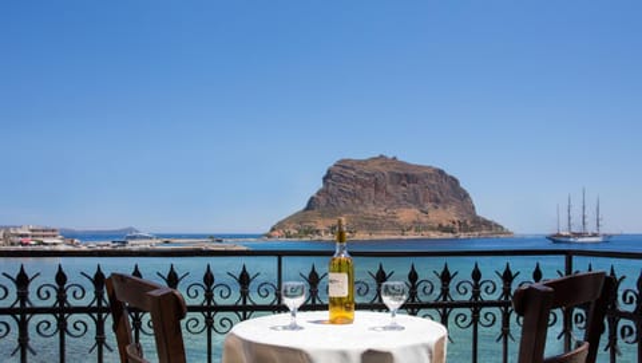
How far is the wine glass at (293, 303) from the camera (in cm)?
216.8
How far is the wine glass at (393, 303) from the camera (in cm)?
218.4
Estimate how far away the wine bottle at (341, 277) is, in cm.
217.6
